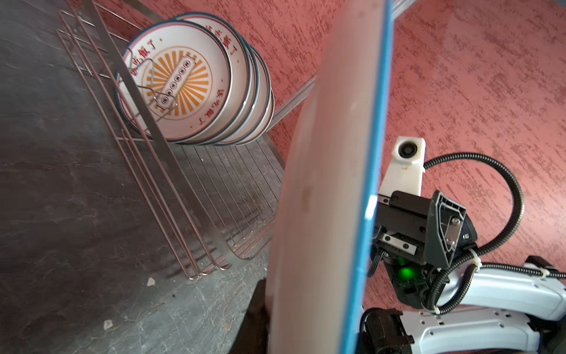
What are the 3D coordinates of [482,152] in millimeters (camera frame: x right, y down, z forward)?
(623, -69, 613)

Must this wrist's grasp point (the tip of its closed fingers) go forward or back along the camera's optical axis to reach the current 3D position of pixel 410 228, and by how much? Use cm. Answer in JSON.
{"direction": "forward", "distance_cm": 14.0}

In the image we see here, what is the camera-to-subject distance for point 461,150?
63.6 cm

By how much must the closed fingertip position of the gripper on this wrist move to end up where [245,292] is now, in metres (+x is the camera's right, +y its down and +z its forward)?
(-0.057, 0.129, 0.233)

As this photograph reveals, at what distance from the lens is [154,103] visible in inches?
12.12

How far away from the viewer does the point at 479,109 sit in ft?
2.048

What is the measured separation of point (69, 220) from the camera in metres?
0.197

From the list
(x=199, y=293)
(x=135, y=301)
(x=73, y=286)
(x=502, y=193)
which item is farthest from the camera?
(x=502, y=193)

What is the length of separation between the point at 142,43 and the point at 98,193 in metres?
0.226

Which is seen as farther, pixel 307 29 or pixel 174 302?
pixel 307 29

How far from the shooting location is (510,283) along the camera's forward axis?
280 mm

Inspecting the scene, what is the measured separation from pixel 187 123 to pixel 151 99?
69 mm

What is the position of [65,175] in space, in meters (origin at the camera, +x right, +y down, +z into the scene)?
(-0.233, -0.001, 0.214)

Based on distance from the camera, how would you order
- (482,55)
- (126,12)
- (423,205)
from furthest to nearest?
(482,55) → (126,12) → (423,205)

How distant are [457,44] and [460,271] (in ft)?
2.441

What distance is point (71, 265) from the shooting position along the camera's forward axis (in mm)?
182

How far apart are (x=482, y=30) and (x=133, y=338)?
1.079 meters

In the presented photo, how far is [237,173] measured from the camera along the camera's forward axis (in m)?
0.505

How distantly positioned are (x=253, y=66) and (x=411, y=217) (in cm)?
30.7

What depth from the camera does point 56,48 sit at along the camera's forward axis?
285mm

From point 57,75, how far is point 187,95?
0.159m

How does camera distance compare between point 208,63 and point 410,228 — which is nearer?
point 410,228

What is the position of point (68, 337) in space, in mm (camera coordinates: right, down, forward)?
(-171, 121, 160)

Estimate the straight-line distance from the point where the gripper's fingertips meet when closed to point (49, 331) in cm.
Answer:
19.8

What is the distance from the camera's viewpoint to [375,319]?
0.225ft

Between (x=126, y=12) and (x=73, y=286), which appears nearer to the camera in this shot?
(x=73, y=286)

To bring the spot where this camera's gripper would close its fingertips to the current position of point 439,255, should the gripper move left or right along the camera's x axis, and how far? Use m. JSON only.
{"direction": "right", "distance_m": 0.149}
